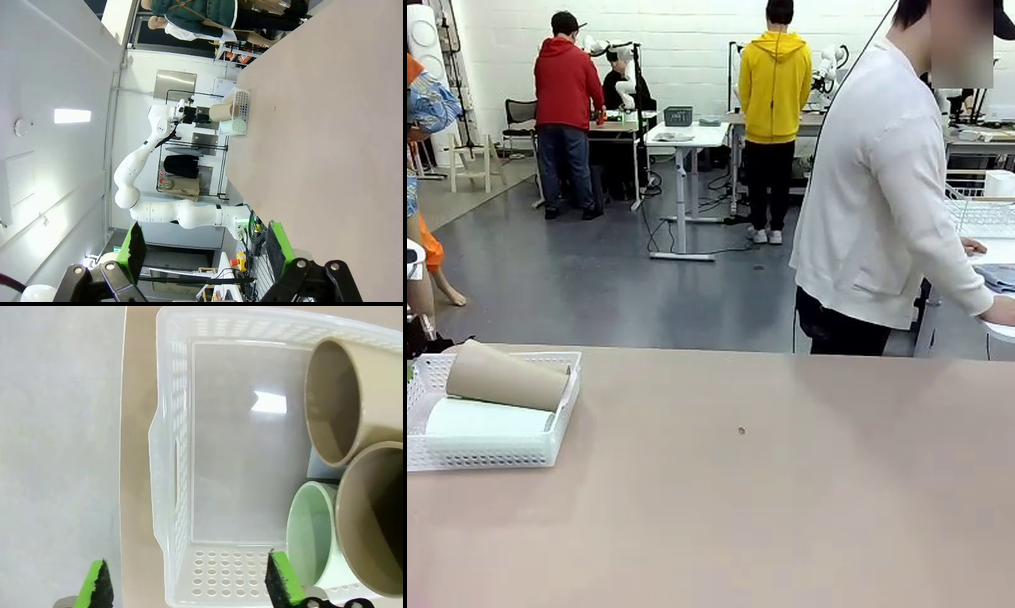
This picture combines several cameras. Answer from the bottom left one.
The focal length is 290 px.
Need to know the nearer one: the basket near (172,464) or the mint cup near (312,537). Answer in a sentence. Answer: Pretty sure it's the basket.
Need depth of the spot at pixel (217,388) from the camera. Measure in inches. Answer in a sentence. Answer: I'd estimate 9.0 in.
What is the Euclidean distance between the basket near (172,464) and the spot at pixel (24,482)? Measure in inches. Tell me briefly. Answer: Somewhere around 45.1 in.
Work out how far the spot at pixel (130,316) is from the camera's viewpoint. Measure in inches. Answer in a sentence. Answer: That's 8.2 in.
What's the depth of the spot at pixel (302,430) in this frame? Measure in inches. Tell me briefly. Answer: Roughly 9.3 in.
Camera-to-spot at pixel (24,482) range? Measure in inches. Tell me briefly. Answer: About 42.1 in from the camera.
